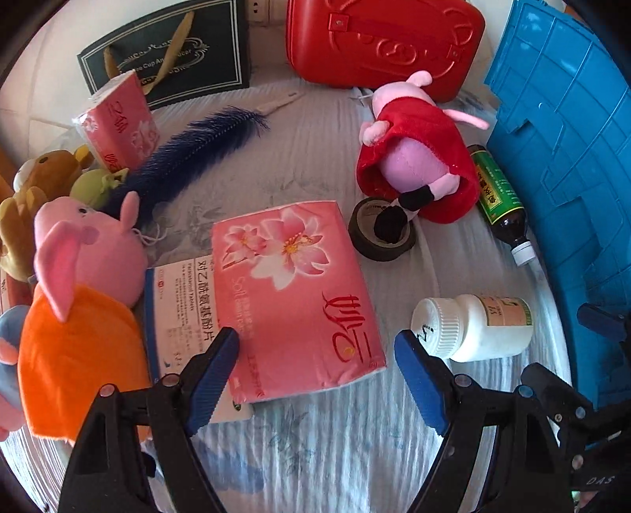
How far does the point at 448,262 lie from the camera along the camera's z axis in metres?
0.198

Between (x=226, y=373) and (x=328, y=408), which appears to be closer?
(x=226, y=373)

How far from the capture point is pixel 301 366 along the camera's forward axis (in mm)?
114

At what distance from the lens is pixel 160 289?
0.156 meters

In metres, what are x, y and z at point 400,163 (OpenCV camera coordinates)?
(0.065, -0.078, 0.164)

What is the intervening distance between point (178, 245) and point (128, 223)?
5.4 cm

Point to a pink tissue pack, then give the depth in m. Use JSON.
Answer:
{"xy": [292, 292], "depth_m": 0.128}

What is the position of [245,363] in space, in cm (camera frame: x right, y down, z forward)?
(-3.5, 4.9, 11.4)

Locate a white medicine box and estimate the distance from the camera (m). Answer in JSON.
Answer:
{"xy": [182, 308], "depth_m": 0.152}

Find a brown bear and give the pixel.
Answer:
[24, 197]

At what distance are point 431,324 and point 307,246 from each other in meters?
0.091

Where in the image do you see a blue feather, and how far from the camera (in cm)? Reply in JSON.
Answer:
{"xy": [189, 158], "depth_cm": 21.3}

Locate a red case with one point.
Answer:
(383, 40)

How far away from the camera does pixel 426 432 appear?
0.141 m

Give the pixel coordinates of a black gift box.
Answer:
(166, 59)

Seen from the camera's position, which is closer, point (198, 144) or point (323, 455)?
point (323, 455)

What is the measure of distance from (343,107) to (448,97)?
19.8 centimetres

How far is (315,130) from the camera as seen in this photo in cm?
25.4

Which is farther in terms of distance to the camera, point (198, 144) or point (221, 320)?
point (198, 144)

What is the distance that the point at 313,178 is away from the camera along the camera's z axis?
0.224 meters

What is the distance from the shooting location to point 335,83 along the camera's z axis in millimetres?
282

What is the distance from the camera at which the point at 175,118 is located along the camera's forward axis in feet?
0.860

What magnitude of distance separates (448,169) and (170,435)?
0.214 meters
